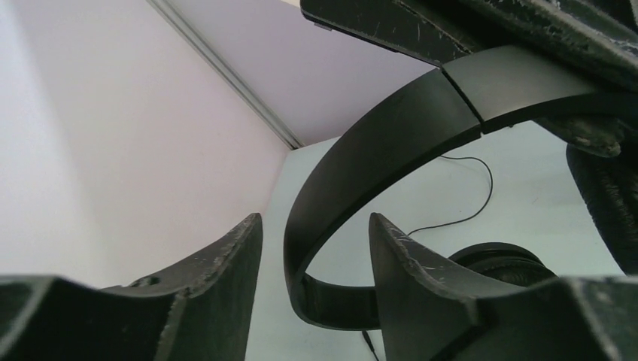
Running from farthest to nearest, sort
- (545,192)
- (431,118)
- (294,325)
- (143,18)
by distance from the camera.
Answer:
(143,18) → (294,325) → (545,192) → (431,118)

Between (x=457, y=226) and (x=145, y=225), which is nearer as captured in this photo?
(x=457, y=226)

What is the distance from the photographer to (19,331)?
0.104 ft

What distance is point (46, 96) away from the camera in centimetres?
54.5

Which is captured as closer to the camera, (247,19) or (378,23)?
(378,23)

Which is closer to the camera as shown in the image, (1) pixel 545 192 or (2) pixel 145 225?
(1) pixel 545 192

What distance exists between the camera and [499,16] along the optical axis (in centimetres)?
9.0

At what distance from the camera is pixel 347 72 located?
0.780 meters

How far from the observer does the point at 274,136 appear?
981mm

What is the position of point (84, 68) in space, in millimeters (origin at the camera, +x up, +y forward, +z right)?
(210, 598, -442)

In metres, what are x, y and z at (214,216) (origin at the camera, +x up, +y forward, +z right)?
(-0.085, 0.767, -0.255)

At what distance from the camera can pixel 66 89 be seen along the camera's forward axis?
570mm

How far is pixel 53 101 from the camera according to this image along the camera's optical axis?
0.552m

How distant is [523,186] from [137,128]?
2.372 feet

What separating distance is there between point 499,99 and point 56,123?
0.691m

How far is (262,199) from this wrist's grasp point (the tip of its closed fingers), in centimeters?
76.7

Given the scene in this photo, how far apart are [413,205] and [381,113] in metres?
0.553

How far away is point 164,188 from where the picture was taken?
26.82 inches

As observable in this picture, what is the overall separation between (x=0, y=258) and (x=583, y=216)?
2.727 feet

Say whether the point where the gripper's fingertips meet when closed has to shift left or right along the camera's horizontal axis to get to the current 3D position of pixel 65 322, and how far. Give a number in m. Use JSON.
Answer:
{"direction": "left", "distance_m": 0.027}

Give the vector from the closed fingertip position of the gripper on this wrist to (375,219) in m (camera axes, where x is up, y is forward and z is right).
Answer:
(0.002, -0.014, 0.025)

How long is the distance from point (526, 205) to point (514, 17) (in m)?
0.490

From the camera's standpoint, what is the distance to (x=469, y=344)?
0.189 feet

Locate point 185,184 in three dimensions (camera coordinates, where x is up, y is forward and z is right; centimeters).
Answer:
(-0.8, 72.3, -30.4)

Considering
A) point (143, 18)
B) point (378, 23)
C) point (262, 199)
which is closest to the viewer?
point (378, 23)

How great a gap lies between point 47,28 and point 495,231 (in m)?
0.828

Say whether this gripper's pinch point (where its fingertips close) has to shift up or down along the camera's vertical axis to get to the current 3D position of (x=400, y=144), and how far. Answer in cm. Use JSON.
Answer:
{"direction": "up", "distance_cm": 2.7}
